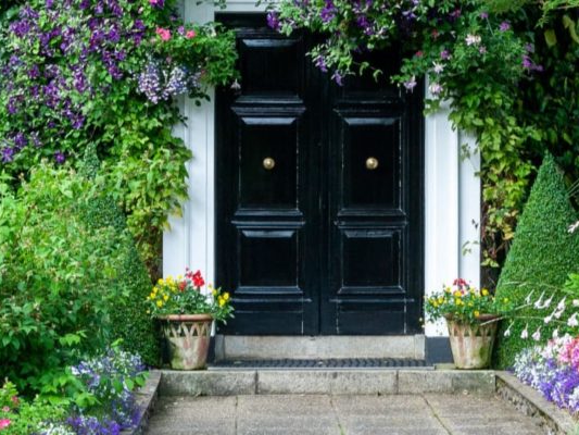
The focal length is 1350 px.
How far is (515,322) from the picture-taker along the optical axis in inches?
306

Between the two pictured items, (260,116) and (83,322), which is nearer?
(83,322)

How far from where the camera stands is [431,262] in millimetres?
8426

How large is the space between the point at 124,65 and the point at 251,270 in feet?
4.93

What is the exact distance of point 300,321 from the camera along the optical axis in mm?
8501

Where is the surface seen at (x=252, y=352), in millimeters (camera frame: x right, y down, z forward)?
(-230, 845, 8446)

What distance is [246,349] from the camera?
8.45 m

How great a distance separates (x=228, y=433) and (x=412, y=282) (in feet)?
7.81

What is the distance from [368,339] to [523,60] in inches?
77.7

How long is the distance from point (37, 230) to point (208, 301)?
2.88m

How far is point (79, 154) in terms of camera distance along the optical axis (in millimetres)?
8410

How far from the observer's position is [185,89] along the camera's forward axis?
8.10 meters

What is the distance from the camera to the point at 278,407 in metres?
7.29

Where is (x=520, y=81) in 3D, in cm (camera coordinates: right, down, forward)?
(147, -87, 856)

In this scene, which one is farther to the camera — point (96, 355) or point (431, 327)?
point (431, 327)

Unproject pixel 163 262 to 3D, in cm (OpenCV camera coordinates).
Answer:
(-78, 28, 844)

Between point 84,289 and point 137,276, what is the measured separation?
2.59 meters

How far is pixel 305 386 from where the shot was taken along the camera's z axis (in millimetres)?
7773

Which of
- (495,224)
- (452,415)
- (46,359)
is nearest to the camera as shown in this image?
(46,359)

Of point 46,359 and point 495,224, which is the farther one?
point 495,224

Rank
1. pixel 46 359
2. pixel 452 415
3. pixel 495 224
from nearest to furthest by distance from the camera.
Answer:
pixel 46 359 < pixel 452 415 < pixel 495 224

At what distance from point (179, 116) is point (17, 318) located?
3473 mm

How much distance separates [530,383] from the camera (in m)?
7.24
